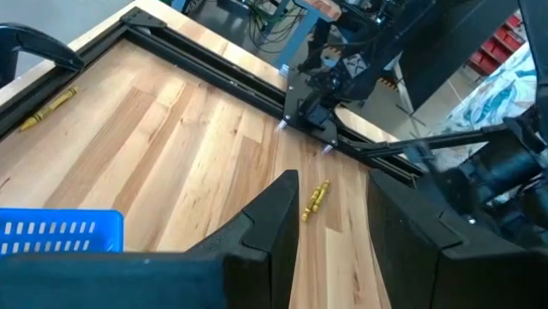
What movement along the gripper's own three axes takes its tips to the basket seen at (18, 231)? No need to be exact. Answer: 24 cm to the left, 11 cm down, 12 cm forward
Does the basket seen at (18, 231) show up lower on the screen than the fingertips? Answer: yes
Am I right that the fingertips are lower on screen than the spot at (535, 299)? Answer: no
